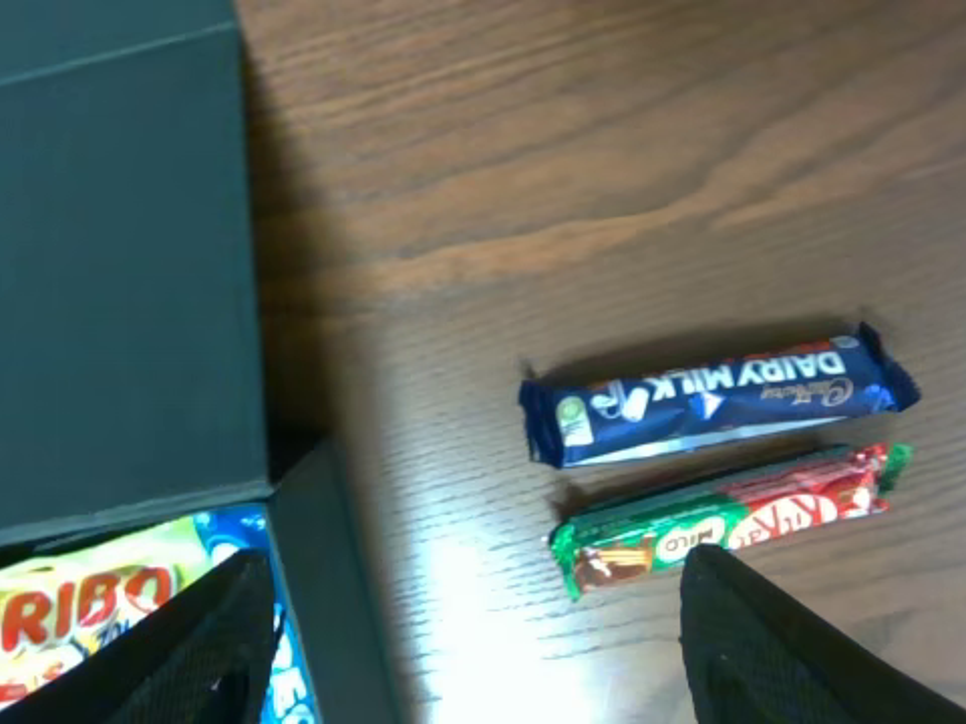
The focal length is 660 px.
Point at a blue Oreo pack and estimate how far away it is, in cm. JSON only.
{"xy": [830, 381], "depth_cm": 24.2}
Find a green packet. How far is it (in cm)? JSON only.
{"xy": [628, 539], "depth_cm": 25.6}
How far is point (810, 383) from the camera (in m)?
0.24
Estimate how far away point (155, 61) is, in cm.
25.5
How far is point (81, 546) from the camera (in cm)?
25.6
